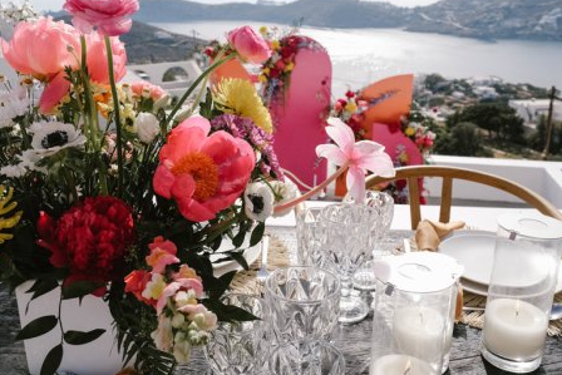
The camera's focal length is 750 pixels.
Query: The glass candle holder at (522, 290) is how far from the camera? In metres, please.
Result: It's about 0.957 m away.
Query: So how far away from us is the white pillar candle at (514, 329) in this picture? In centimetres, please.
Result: Depth: 93.7 cm.
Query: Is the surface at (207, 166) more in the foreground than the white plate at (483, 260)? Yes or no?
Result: yes
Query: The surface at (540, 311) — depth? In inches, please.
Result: 37.4 in.
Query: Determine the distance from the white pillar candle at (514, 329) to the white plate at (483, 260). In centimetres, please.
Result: It comes to 25.2 cm.
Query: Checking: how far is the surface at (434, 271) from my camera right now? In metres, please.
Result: Somewhere near 0.839 m.
